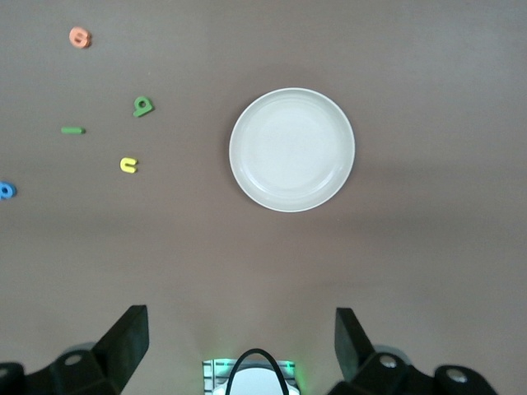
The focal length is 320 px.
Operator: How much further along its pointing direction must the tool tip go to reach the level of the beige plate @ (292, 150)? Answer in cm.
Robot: 36.9 cm.
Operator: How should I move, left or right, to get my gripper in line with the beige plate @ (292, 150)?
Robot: Right.
